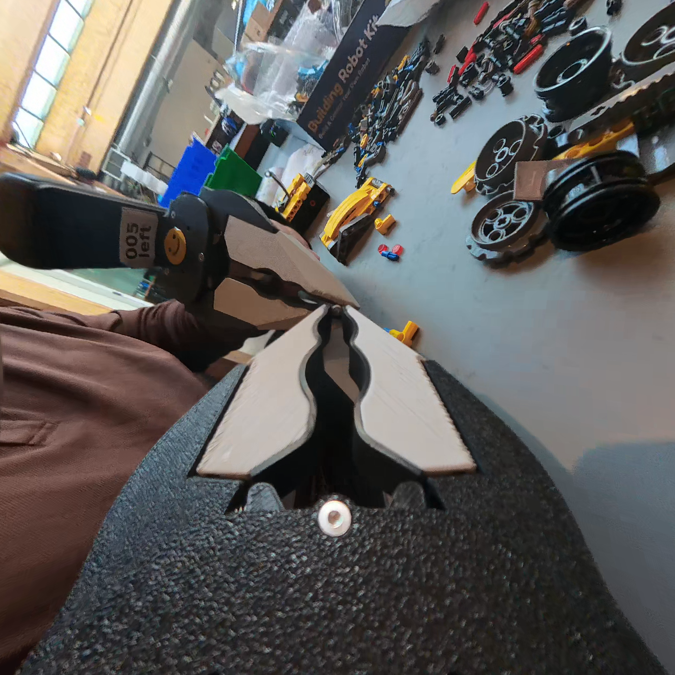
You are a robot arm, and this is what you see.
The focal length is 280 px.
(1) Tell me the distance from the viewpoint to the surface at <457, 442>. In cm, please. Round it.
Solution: It's 7cm away.
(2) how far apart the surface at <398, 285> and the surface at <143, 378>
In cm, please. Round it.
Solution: The distance is about 29cm.
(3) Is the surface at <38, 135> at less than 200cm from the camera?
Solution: no
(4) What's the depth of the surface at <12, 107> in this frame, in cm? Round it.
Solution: The camera is 360cm from the surface at <12, 107>.
